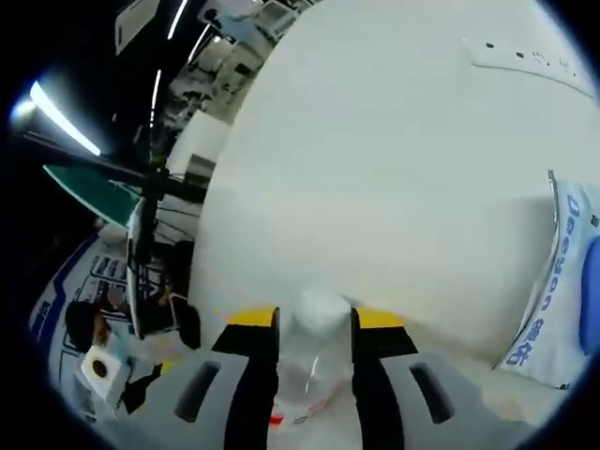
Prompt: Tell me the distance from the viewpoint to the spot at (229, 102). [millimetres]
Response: The depth is 3515 mm.

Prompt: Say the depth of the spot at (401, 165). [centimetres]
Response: The spot at (401, 165) sits about 12 cm away.

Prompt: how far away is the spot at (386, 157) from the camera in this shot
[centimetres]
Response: It's 13 cm away.

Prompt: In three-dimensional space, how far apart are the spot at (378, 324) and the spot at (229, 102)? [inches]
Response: Around 183 in.

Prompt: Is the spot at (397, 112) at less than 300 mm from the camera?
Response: Yes.

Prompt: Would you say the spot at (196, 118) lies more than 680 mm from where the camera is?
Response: Yes.

